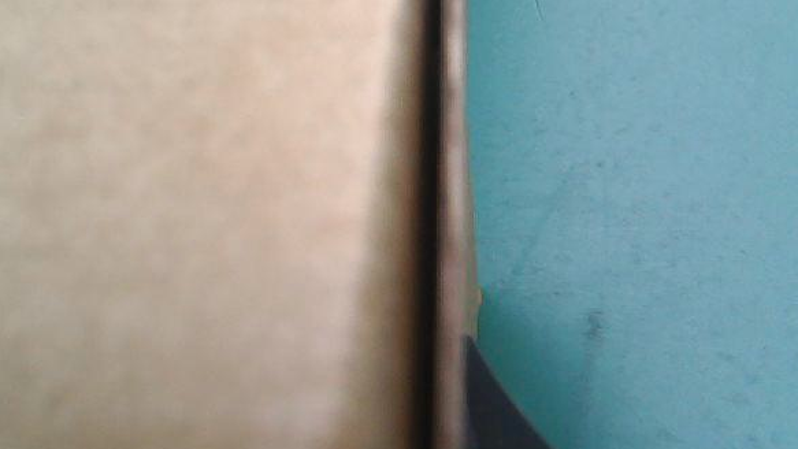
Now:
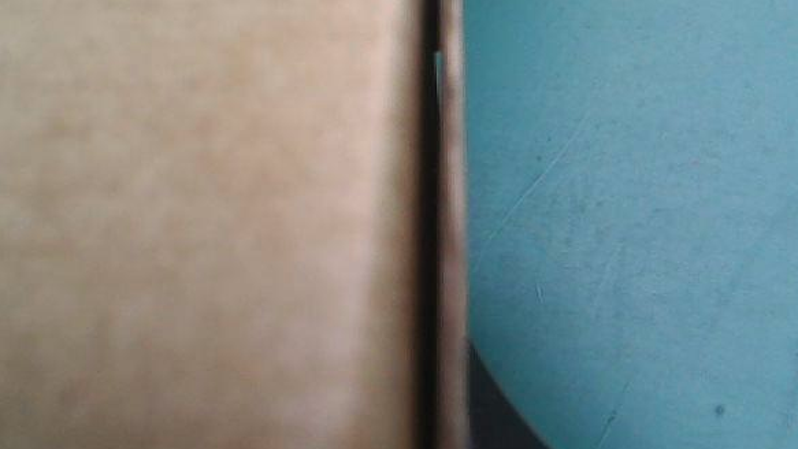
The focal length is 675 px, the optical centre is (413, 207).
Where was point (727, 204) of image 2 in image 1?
[505, 191]
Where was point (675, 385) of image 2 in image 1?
hidden
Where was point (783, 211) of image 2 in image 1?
[559, 188]
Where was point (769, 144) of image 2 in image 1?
[541, 125]
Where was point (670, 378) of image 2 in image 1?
hidden
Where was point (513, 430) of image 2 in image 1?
on the gripper
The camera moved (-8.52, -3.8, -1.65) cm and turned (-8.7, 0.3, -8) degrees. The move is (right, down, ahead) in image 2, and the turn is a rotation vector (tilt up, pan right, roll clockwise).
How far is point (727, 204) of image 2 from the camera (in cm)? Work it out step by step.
In image 1: (505, 191)
Lens distortion: small
With the camera's turn undone = (505, 191) rotated by (8.7, -0.3, 8) degrees = (511, 101)
Shift in x = 511 - 727 = -216 px
Pixels from centre = 511 - 413 = 98 px
Depth = (focal length · move right - pixels from centre · move ahead) / shift = (675 · (-8.52) - 98 · (-1.65)) / (-216) = (-5751 - (-161.7)) / (-216) = -5589.3 / (-216) = 25.9 cm
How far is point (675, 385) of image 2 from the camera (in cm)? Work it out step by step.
In image 1: hidden, so can't triangulate
Estimated depth ≈ 25.0 cm
